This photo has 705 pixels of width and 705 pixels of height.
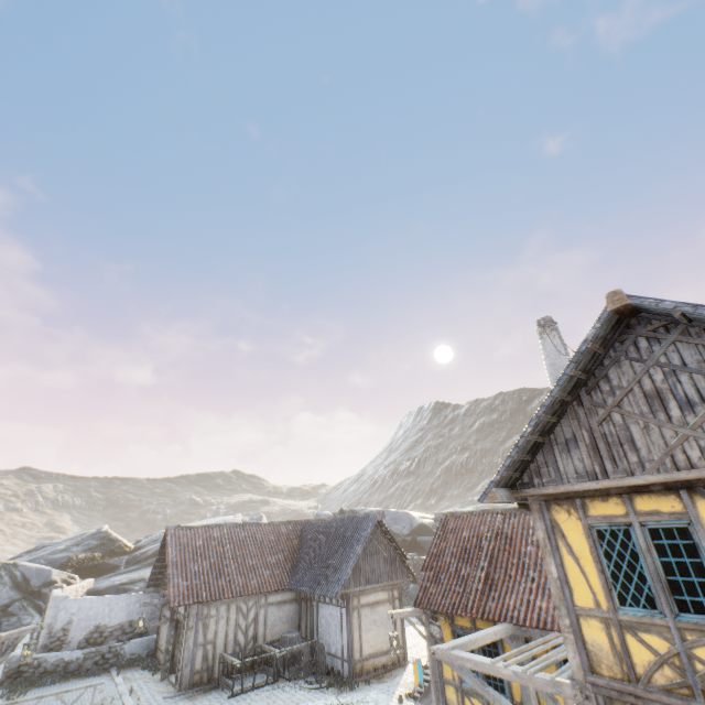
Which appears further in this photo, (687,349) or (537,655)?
(537,655)

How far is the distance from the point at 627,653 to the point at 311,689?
12.8m

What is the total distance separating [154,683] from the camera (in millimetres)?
14984

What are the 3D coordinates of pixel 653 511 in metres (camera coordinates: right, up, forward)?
(4.93, -2.61, 5.77)

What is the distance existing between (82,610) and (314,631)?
1191 cm

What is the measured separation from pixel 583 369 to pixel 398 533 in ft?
101

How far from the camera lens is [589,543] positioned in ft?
20.8

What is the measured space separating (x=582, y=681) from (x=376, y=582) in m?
11.5

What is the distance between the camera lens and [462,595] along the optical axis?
1136 centimetres

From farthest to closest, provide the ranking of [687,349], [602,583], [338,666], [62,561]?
[62,561]
[338,666]
[602,583]
[687,349]

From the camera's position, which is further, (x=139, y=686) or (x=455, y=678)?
(x=139, y=686)

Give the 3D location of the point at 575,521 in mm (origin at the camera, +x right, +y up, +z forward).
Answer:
(4192, -3178, 6625)

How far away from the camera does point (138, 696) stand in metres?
13.8

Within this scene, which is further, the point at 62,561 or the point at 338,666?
the point at 62,561

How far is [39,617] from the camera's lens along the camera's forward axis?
22203 millimetres

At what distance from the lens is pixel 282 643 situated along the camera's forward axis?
15875 millimetres

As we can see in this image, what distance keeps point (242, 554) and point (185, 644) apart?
418cm

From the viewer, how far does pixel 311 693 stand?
13.2m

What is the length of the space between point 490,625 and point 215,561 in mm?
12930

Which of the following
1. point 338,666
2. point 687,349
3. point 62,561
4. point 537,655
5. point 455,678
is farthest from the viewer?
point 62,561

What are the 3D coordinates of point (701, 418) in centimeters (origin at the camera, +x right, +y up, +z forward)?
(530, -100, 536)

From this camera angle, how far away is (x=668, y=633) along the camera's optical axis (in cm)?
534

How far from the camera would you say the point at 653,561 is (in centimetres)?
564
